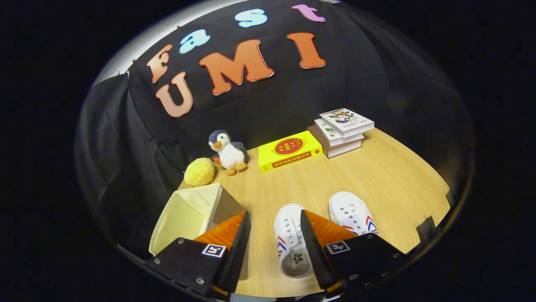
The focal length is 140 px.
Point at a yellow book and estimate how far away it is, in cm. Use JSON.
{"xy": [298, 147], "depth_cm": 55.2}
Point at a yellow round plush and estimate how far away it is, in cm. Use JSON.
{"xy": [199, 171], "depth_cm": 55.3}
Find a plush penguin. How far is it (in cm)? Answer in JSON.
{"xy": [231, 151], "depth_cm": 58.1}
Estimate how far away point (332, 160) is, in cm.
47.3
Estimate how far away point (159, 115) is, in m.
0.721
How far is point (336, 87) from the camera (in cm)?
62.5
